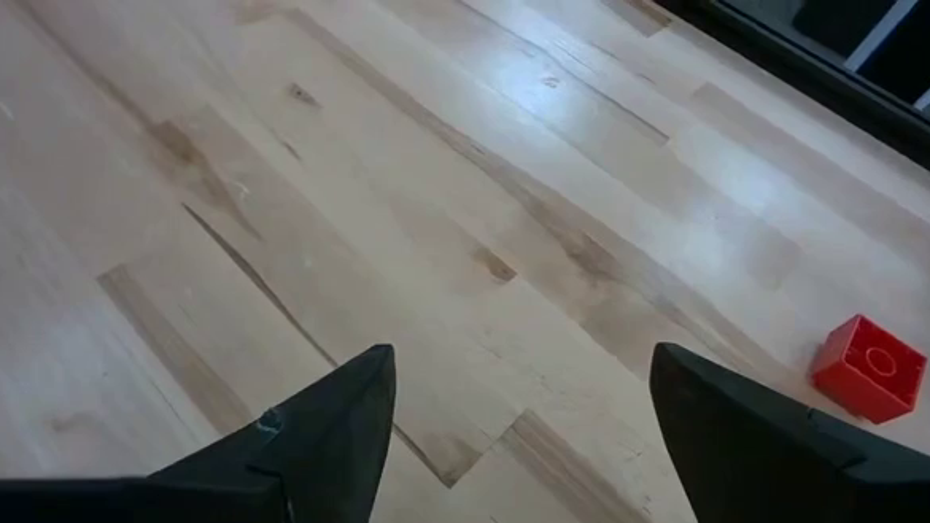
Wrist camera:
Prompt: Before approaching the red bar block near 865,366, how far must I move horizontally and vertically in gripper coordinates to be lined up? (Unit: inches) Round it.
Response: right: 6 in / down: 2 in

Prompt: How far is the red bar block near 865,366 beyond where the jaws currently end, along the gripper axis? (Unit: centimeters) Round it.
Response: 9 cm

